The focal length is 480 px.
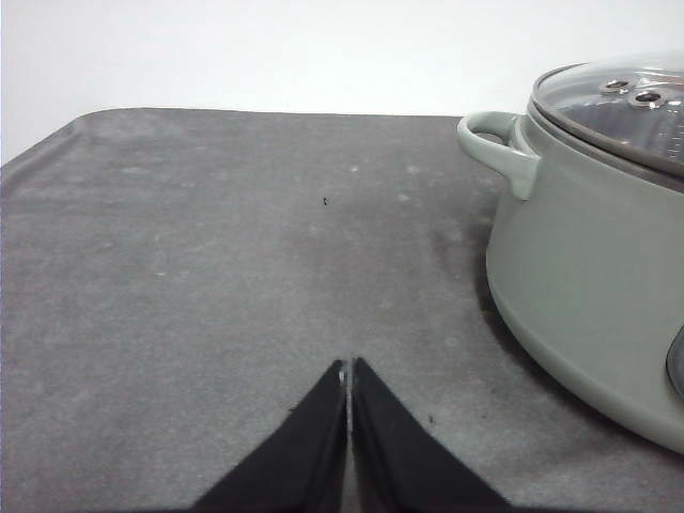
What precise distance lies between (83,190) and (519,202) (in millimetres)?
418

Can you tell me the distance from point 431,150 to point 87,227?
1.258 feet

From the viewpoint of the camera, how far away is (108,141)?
596 mm

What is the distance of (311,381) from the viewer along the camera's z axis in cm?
27.6

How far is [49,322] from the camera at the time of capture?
0.313 meters

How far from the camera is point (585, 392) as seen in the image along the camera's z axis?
240 mm

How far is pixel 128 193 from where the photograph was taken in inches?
18.69

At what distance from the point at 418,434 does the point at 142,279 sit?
325 mm

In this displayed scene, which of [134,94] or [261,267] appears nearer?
[261,267]

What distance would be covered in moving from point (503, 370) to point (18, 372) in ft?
0.914

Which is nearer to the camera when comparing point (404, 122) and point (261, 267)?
point (261, 267)

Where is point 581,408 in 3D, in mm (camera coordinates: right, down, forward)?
(122, 83, 263)

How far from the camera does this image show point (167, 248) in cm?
39.2

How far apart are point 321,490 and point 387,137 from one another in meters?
0.596

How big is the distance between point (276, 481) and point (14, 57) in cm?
81.6

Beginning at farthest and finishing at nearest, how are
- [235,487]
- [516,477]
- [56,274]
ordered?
[56,274] → [516,477] → [235,487]

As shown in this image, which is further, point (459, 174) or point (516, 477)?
point (459, 174)

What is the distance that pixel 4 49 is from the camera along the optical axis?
66.0 centimetres

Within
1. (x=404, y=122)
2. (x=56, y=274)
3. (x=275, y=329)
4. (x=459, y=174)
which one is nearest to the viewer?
(x=275, y=329)

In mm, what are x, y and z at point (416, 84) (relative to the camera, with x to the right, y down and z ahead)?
(87, -246, 699)

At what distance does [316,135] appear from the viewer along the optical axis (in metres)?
0.635

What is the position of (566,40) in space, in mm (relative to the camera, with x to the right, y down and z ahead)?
(289, -295, 668)

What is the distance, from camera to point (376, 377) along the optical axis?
0.099m
